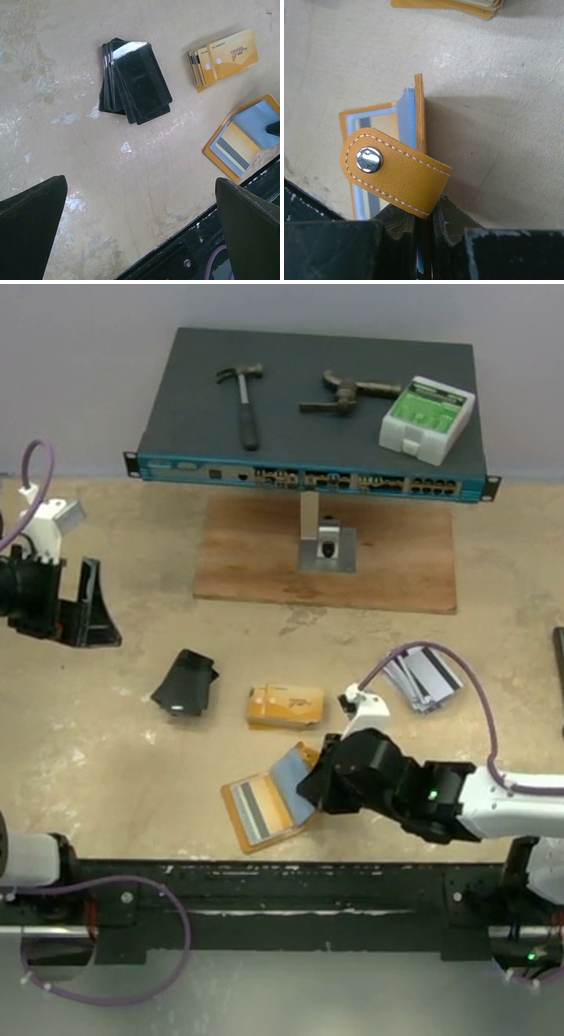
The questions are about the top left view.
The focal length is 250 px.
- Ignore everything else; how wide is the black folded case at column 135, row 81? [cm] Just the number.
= 8.5
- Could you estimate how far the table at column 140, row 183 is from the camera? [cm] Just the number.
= 39.4
